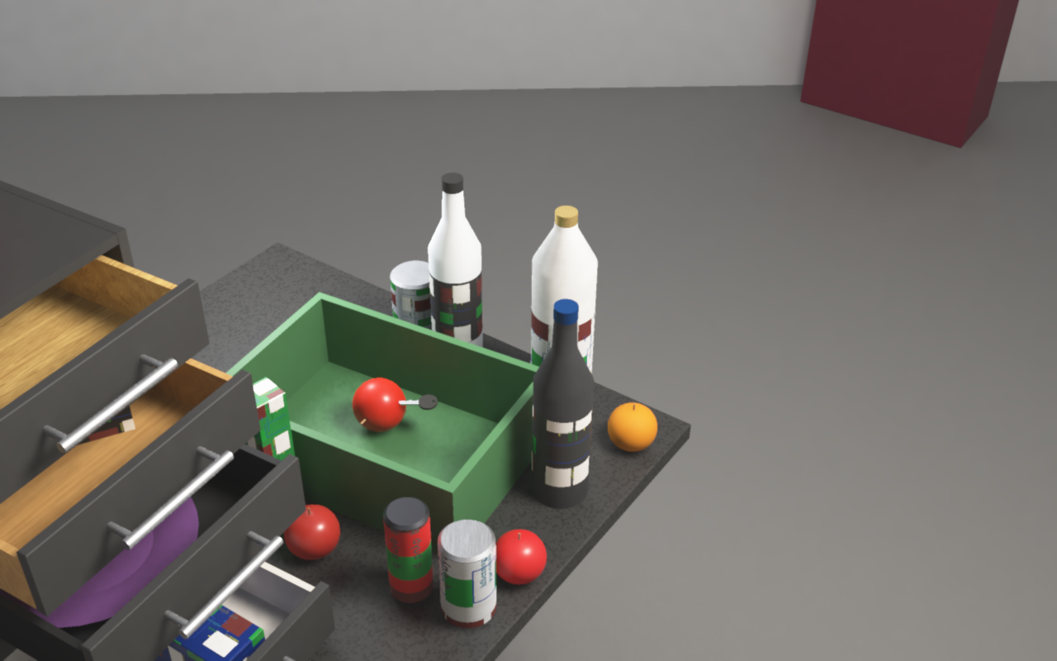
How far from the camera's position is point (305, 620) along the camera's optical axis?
132.5cm

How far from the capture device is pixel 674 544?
8.700 ft

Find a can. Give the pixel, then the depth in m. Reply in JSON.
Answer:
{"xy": [409, 549], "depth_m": 1.381}

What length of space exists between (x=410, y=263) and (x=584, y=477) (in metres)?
0.47

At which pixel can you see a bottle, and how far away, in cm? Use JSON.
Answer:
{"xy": [562, 416], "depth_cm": 147.3}

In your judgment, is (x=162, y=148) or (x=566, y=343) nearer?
(x=566, y=343)

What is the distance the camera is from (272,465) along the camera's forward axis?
125.8 cm

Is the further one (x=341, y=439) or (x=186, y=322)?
(x=341, y=439)

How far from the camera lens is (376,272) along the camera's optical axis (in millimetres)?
3480

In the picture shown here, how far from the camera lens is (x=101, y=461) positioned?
1.21m

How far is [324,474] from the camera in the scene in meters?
1.53

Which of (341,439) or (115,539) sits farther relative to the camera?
(341,439)

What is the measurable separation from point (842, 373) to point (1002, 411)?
1.317 ft

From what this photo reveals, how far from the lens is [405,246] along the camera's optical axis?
3.59 meters

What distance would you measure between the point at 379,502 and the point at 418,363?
267 mm

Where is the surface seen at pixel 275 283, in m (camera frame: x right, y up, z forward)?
(-0.416, 0.077, 1.970)

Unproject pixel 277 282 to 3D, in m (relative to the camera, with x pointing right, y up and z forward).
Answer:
(-0.412, 0.078, 1.972)

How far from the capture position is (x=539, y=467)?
1542 millimetres

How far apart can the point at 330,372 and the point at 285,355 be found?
10.7 cm
